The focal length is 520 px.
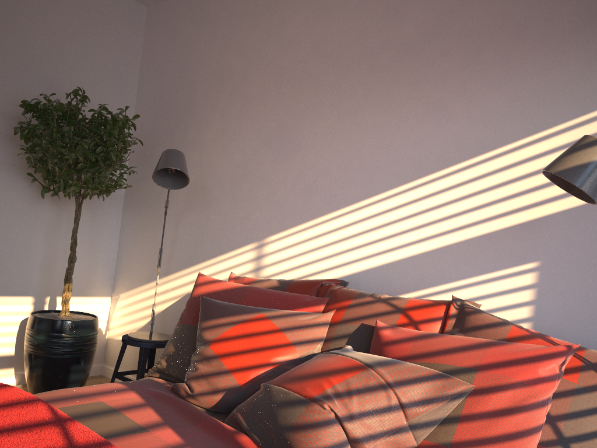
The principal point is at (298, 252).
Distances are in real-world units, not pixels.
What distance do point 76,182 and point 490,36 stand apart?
2.47 m

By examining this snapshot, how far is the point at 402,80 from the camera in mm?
2622

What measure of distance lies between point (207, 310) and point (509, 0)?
6.34 feet

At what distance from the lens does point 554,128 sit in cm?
216

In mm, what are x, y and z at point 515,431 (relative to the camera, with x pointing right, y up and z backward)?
(633, -523, -1504)

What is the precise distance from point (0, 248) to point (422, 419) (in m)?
3.02

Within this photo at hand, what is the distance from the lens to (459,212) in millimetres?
2387

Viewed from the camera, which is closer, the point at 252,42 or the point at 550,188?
the point at 550,188

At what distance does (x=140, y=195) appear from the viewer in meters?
3.94

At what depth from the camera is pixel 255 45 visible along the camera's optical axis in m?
3.29

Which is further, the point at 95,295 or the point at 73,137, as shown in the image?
the point at 95,295

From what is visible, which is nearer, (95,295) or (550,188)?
(550,188)

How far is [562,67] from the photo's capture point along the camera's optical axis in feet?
7.10

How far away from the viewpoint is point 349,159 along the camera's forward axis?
110 inches

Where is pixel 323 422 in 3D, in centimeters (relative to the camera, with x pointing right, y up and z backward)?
(7, -48, -147)

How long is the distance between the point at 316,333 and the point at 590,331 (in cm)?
108

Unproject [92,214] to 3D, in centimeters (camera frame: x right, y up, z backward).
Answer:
(-155, 29, -387)

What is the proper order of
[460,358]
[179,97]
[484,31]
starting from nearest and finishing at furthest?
[460,358]
[484,31]
[179,97]

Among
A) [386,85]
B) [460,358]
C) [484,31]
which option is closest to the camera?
[460,358]

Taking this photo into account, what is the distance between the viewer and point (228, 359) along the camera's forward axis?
6.66ft

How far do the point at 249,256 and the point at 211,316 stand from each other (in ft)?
3.24

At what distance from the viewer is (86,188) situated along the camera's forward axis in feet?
10.6

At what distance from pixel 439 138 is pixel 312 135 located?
778 mm
